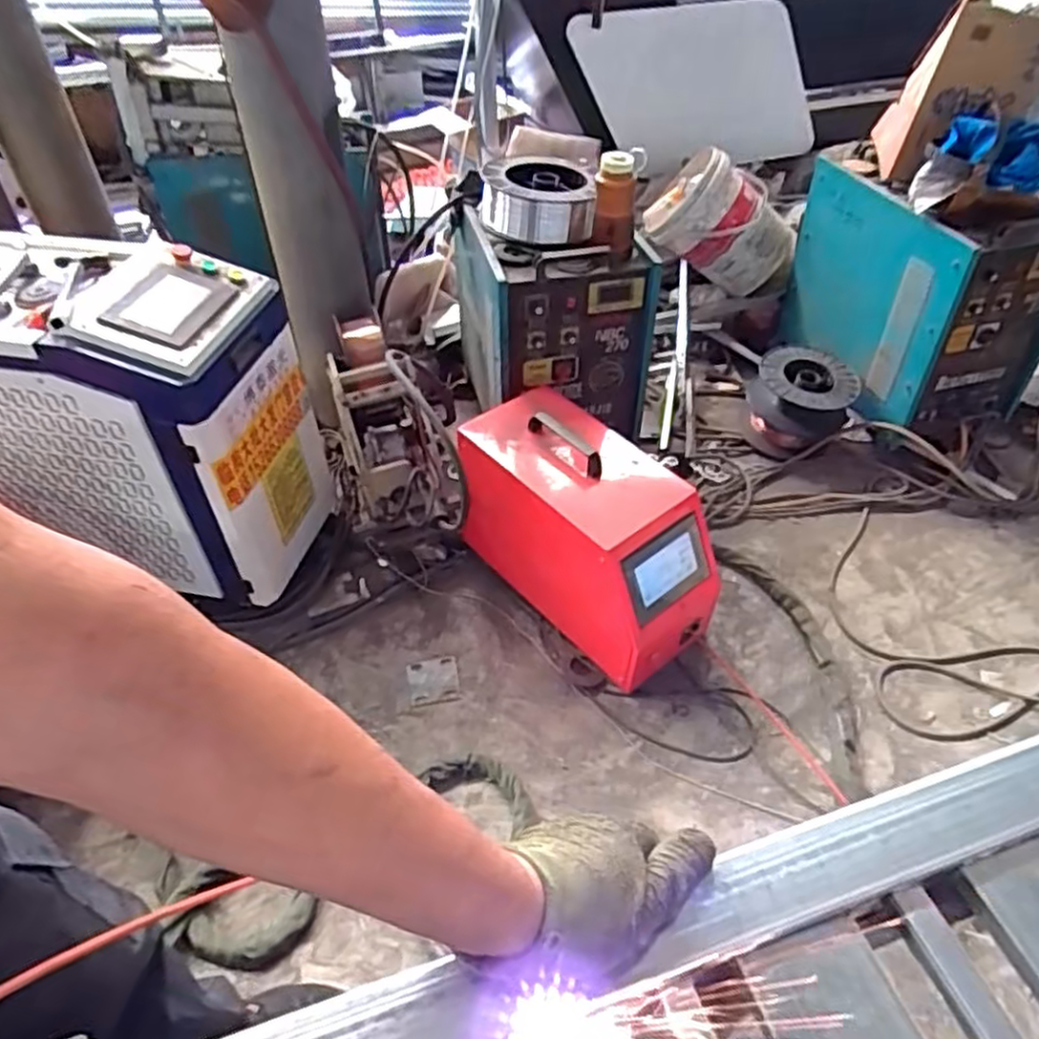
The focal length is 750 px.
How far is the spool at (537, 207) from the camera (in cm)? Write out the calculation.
Endpoints: (478, 205), (595, 205)
Real size: about 27.0 cm
Size in pixels = 595 - 478 = 117 px
Depth = focal length * real size / size in pixels = 750 * 27.0 / 117 = 173.1 cm
